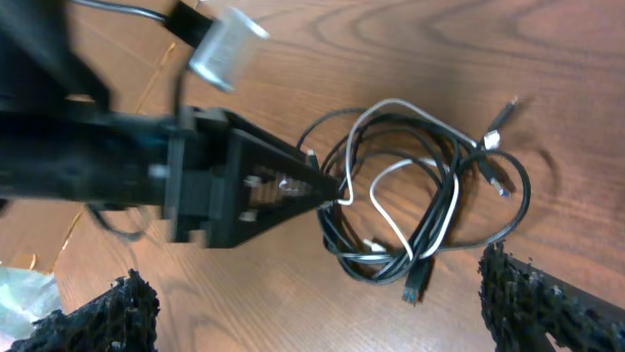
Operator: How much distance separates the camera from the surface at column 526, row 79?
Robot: 0.296 metres.
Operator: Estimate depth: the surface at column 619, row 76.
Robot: 0.257 metres.
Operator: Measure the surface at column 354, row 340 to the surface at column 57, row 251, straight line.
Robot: 0.871 metres.
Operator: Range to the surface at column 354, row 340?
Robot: 0.305 metres.
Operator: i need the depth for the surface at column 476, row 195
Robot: 0.287 metres.
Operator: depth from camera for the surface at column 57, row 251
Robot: 0.831 metres.
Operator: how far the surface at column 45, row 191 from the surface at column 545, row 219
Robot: 0.327 metres.
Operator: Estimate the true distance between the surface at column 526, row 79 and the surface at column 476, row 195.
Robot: 0.115 metres.
